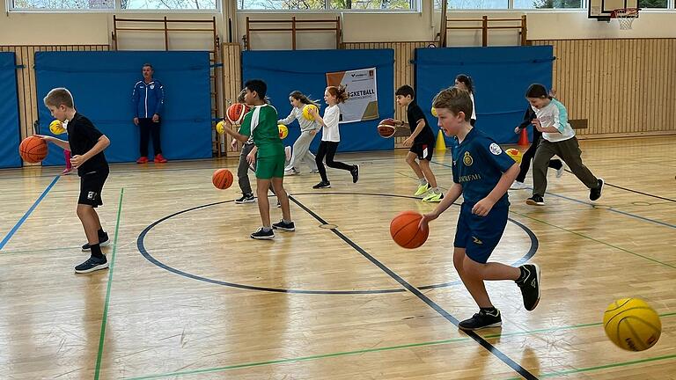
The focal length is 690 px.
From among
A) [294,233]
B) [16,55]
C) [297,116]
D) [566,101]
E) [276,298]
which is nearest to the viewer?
[276,298]

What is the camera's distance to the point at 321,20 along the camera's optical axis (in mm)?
17828

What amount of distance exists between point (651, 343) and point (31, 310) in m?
4.54

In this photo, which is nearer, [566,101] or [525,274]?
[525,274]

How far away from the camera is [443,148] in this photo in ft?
60.2

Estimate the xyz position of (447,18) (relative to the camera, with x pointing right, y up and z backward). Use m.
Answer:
(3.00, 4.69, -18.88)

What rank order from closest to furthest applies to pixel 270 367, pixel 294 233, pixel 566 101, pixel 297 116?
pixel 270 367
pixel 294 233
pixel 297 116
pixel 566 101

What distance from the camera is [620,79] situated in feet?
66.7

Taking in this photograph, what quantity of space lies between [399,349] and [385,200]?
19.8ft

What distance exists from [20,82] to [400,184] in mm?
9803

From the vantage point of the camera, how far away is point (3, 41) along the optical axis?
16219 millimetres

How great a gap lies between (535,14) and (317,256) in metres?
14.8

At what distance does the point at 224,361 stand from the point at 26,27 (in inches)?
569

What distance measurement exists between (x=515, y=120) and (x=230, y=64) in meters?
8.11

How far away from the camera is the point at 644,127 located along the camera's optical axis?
20719mm

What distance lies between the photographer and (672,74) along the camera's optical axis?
20703mm

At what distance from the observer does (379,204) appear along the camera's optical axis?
1027 cm

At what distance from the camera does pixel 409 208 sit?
32.6ft

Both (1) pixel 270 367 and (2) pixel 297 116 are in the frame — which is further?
(2) pixel 297 116

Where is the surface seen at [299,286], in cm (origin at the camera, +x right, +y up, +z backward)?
(-34, -85, -611)

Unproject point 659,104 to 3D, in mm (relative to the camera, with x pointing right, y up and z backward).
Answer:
(9692, 2585, -20766)

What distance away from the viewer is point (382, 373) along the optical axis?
4203 millimetres

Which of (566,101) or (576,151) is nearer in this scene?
(576,151)
